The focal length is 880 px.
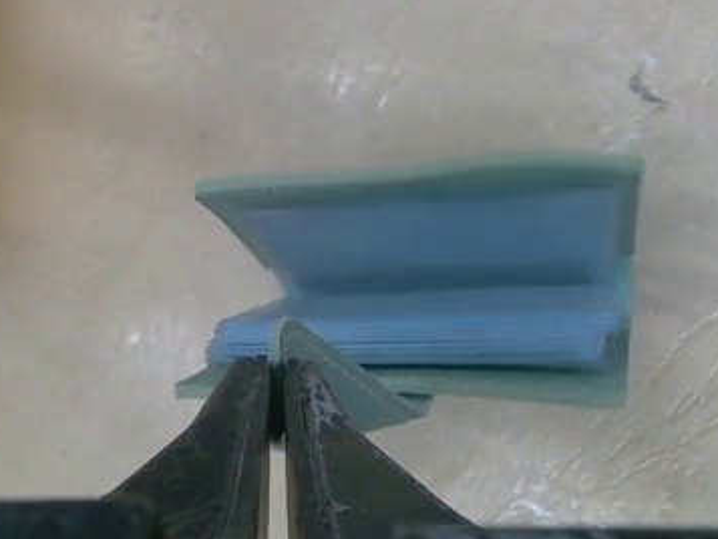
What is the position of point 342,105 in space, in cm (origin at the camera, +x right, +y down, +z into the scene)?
(-0.5, -5.1, 27.0)

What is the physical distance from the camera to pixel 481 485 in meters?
0.270

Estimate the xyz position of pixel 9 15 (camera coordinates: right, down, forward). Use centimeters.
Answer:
(-12.6, -9.1, 30.0)

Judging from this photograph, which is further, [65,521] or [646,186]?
[646,186]

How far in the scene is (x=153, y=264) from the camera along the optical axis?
29.4 cm

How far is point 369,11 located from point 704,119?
0.331ft

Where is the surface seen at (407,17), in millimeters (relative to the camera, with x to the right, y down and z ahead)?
(14, -76, 262)

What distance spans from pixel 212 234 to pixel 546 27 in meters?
0.122

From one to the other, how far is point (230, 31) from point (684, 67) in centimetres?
13.7

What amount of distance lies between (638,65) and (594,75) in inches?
0.47

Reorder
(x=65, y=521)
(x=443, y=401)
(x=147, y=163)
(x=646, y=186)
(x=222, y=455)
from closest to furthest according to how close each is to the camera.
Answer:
(x=65, y=521), (x=222, y=455), (x=646, y=186), (x=443, y=401), (x=147, y=163)

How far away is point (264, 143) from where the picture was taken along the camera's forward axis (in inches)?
10.96

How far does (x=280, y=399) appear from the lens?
12.0cm

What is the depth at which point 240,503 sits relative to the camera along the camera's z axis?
0.083 metres

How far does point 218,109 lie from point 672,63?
5.41 inches

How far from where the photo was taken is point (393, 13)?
263 millimetres

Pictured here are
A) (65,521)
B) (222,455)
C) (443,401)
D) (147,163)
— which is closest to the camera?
(65,521)

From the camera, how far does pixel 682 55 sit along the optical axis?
242 millimetres

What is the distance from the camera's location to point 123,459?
30.5 cm

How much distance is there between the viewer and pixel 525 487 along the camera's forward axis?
26.6cm

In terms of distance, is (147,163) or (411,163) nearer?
(411,163)

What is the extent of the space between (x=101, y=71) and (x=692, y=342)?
8.08 inches

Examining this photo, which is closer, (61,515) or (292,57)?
(61,515)
